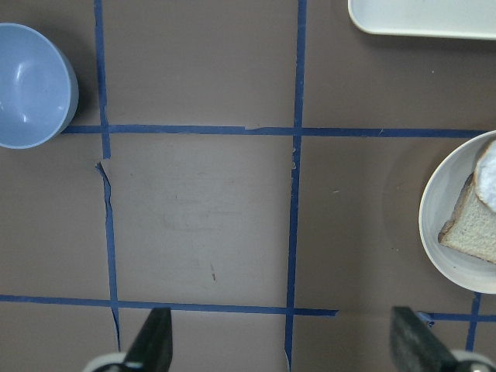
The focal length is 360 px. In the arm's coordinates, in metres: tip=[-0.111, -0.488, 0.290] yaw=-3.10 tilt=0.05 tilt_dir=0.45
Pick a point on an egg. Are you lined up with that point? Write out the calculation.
Egg: pixel (484, 173)
Where the gripper would land: (273, 200)
Error right in the image ≈ 0.244 m
Error up in the image ≈ 0.033 m
Image right, in the arm's axes = (cos(yaw), sin(yaw)) = (cos(-3.10), sin(-3.10)) = (-0.999, -0.042)
Image up, in the arm's axes = (-sin(yaw), cos(yaw)) = (0.042, -0.999)
Move = error right · image right + error up · image up = 0.244 · (-0.999, -0.042) + 0.033 · (0.042, -0.999) = (-0.242, -0.043) m
Target = tip + move = (-0.111, -0.488) + (-0.242, -0.043) = (-0.353, -0.531) m
Distance to move = √((-0.242)² + (-0.043)²) = 0.246 m
Lined up (within 0.02 m)? 0.246 ≥ 0.02, so no
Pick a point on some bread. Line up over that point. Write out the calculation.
Bread: pixel (469, 232)
Where the gripper would land: (273, 200)
Error right in the image ≈ 0.235 m
Error up in the image ≈ -0.039 m
Image right, in the arm's axes = (cos(yaw), sin(yaw)) = (cos(-3.10), sin(-3.10)) = (-0.999, -0.042)
Image up, in the arm's axes = (-sin(yaw), cos(yaw)) = (0.042, -0.999)
Move = error right · image right + error up · image up = 0.235 · (-0.999, -0.042) + (-0.039) · (0.042, -0.999) = (-0.236, 0.029) m
Target = tip + move = (-0.111, -0.488) + (-0.236, 0.029) = (-0.347, -0.459) m
Distance to move = √((-0.236)² + 0.029²) = 0.238 m
Lined up before the move (within 0.02 m)? 0.238 ≥ 0.02, so no
